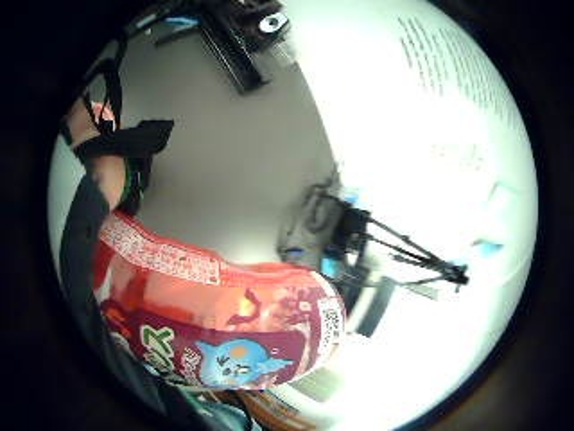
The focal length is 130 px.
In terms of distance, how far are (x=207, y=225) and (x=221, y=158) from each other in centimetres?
11.8

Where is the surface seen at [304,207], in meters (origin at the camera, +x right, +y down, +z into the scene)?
(0.038, -0.001, 0.405)

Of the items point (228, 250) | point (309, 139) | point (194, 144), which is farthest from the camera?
point (309, 139)

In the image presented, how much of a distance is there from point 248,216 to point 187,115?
0.22 m

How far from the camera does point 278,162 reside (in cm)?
30.1

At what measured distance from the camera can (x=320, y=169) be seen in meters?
0.43

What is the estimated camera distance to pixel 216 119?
7.33 inches

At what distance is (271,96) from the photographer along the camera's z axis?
260 mm

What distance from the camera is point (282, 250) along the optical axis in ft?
1.22

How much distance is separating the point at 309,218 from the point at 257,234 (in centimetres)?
19.9

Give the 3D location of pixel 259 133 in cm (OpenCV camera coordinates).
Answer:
(-6.5, -15.0, 25.0)

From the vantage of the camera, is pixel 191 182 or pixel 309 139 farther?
pixel 309 139

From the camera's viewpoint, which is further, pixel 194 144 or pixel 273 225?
pixel 273 225

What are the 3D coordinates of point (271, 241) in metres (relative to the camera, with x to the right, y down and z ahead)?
(-0.049, 0.085, 0.332)

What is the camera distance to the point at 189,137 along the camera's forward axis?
0.17 metres

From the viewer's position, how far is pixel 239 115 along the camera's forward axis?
0.21m

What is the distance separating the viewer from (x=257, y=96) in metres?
0.23

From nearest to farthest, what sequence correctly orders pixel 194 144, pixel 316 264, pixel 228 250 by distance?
pixel 194 144 < pixel 228 250 < pixel 316 264

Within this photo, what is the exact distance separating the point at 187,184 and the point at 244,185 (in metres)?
0.10

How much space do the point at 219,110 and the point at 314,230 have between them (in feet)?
1.44

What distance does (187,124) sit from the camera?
15.9 cm

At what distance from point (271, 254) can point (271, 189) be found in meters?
0.17
